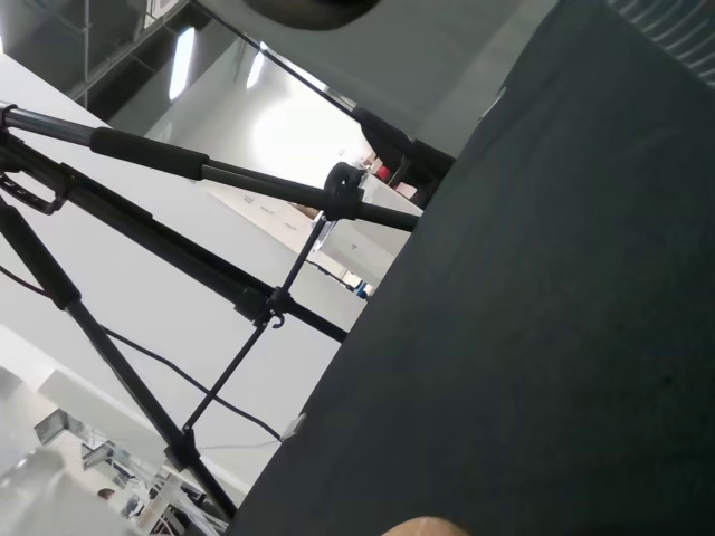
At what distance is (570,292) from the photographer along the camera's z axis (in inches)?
8.51

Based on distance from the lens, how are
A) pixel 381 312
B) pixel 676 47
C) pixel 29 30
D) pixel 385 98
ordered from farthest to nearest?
pixel 29 30 > pixel 385 98 > pixel 381 312 > pixel 676 47

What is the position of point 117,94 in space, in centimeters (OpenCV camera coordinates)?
(-205.3, -148.3, 582.3)

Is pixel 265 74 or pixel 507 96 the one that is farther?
pixel 265 74

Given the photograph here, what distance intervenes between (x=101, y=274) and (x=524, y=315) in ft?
6.857

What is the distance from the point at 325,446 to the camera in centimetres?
40.1

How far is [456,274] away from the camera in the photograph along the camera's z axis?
1.242ft

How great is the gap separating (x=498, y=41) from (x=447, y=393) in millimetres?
1679

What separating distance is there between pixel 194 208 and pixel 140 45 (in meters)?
4.031

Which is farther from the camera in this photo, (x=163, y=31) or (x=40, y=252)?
(x=163, y=31)

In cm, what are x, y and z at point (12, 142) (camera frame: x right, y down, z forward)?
(-40.4, -14.8, 80.1)

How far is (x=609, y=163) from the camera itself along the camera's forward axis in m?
0.261

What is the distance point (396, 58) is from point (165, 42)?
15.588 feet

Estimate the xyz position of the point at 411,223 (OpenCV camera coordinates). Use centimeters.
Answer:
(5.4, -4.8, 71.5)

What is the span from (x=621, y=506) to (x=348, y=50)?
6.429ft

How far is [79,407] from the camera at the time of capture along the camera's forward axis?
2206 mm

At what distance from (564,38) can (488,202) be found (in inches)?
9.21

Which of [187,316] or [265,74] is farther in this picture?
[265,74]

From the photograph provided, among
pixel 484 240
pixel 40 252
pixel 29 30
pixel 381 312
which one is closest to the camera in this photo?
pixel 484 240

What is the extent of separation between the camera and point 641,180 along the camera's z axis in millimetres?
221

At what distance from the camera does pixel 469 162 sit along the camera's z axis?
2.007 ft

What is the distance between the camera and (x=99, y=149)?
2.462 ft

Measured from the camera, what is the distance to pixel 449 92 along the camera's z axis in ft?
6.461
